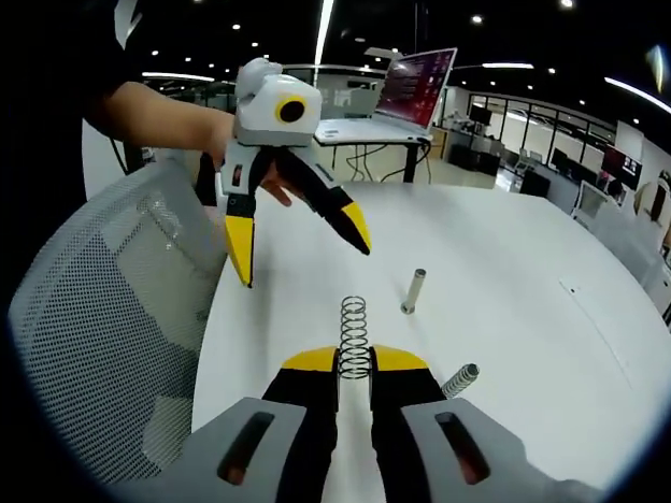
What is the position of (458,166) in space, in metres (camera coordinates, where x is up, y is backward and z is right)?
(1.898, -4.275, 2.705)

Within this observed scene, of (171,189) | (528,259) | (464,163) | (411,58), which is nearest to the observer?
(171,189)

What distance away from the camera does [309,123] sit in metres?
0.182

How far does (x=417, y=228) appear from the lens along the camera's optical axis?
0.407 meters

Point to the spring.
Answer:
(354, 336)

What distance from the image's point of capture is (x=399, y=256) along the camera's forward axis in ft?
1.094

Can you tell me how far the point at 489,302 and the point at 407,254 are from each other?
146mm

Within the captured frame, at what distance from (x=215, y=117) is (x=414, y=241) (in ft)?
1.150

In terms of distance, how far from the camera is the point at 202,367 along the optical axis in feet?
0.574

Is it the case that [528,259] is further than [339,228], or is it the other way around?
[528,259]

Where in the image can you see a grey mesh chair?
(111, 306)

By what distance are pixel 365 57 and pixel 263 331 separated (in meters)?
6.195

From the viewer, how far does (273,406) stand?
5.7cm

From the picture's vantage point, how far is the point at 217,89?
4.020m

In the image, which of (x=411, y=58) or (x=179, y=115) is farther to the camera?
(x=411, y=58)

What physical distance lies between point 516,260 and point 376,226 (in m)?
0.284

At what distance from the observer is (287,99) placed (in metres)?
0.154

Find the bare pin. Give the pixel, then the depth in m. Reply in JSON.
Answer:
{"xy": [413, 290], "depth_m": 0.229}

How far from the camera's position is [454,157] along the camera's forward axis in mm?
4226

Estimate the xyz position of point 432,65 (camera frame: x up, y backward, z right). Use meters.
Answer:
(0.454, -0.377, 0.229)
